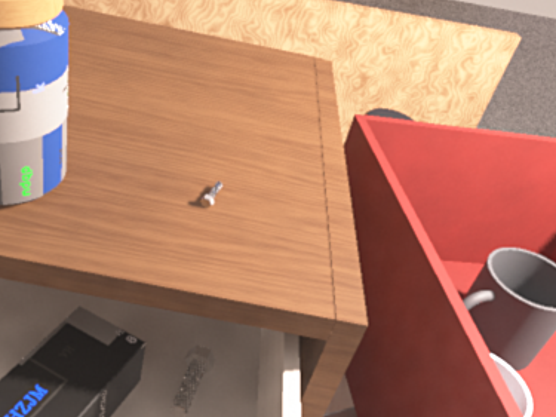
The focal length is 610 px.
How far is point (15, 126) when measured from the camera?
26.9 cm

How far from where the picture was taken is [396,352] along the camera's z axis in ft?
1.529

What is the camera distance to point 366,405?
19.88 inches

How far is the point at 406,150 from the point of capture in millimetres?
623

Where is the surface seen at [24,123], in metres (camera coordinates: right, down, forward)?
(-0.117, -0.039, 0.272)

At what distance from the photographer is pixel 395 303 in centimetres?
47.7

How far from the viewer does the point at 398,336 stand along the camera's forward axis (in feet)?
1.531

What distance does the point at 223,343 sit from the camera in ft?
1.285

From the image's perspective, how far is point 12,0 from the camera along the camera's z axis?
24.0 centimetres

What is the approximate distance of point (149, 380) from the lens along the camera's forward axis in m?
0.354

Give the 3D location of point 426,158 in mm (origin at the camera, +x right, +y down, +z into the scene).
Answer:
(148, -50, 633)
